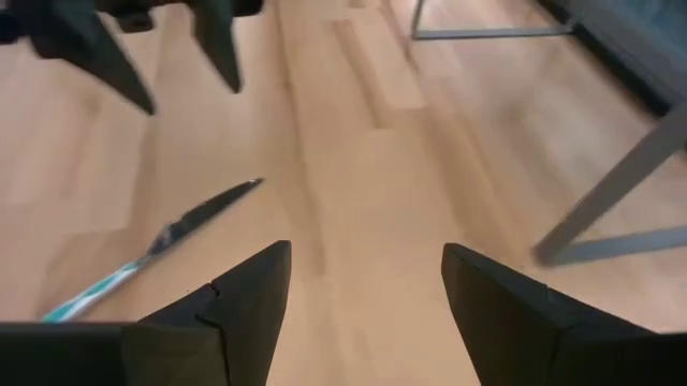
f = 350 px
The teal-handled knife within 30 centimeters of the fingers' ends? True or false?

True

